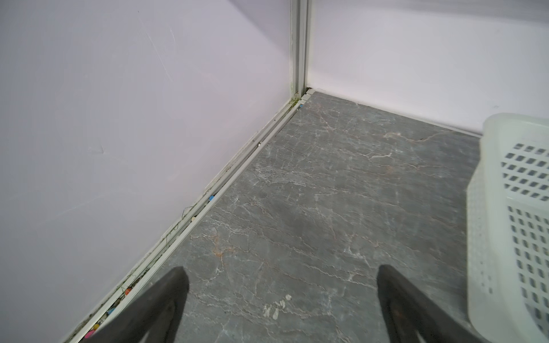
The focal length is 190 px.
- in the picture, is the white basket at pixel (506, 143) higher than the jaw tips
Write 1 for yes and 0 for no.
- 1
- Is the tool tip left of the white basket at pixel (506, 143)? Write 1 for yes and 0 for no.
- 1
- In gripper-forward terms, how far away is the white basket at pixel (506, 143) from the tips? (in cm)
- 17.1 centimetres
